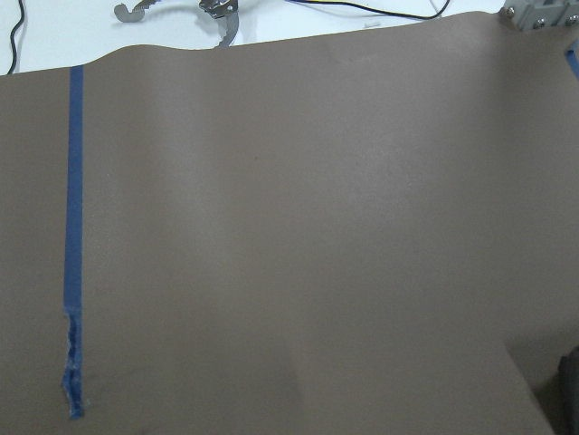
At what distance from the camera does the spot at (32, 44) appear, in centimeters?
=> Around 49.0 centimeters.
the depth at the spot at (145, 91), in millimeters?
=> Around 318 millimeters.
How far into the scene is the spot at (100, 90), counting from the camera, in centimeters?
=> Around 31.7 centimeters.
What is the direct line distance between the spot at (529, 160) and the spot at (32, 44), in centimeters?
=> Around 53.5 centimeters.
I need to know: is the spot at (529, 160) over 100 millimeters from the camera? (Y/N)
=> Y.
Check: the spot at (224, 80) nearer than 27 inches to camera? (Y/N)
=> Y.
